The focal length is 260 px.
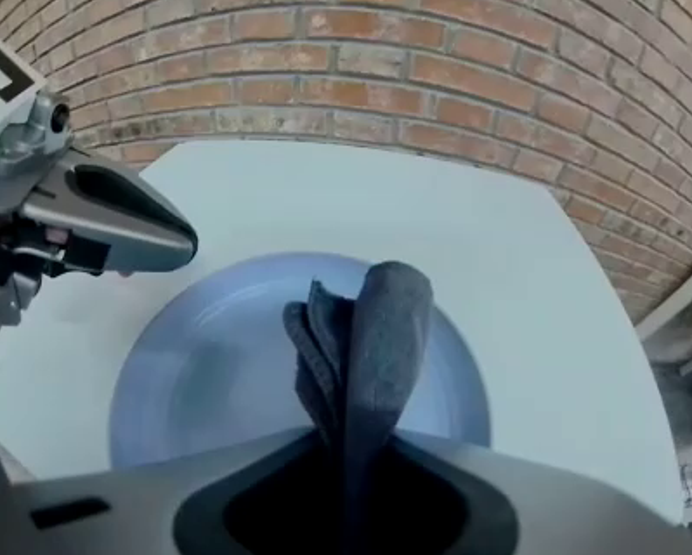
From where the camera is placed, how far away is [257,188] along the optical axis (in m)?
0.373

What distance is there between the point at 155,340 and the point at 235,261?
0.406ft

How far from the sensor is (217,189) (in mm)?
369

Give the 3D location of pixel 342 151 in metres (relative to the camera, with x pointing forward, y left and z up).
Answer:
(0.473, 0.007, 0.238)

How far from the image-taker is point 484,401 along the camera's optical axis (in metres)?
0.151

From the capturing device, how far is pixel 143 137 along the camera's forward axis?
0.501 m

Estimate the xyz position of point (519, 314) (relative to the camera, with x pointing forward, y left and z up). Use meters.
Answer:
(0.245, -0.183, -0.037)

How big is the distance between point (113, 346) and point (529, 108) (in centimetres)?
69.1

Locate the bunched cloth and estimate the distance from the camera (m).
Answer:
(366, 352), 0.097 m

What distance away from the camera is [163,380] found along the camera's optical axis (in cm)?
16.2

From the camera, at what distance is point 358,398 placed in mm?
90

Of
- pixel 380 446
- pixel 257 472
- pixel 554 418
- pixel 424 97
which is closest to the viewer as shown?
pixel 257 472

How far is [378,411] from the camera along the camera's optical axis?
87mm

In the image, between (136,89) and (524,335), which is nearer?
(524,335)

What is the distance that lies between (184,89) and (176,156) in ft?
0.473

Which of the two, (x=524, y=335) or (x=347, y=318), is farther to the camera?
(x=524, y=335)

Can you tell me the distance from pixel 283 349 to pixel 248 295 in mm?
58

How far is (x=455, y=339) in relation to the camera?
7.16 inches
